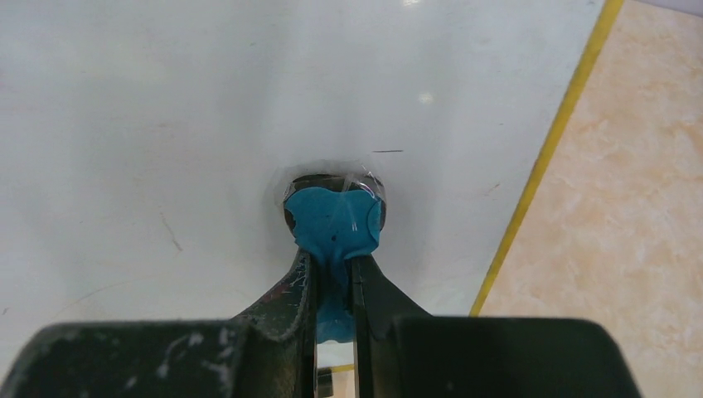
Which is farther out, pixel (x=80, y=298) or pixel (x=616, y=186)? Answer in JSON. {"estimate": "pixel (x=616, y=186)"}
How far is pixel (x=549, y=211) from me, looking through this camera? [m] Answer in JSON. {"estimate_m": 0.330}
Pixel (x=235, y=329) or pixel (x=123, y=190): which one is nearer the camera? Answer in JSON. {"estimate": "pixel (x=235, y=329)"}
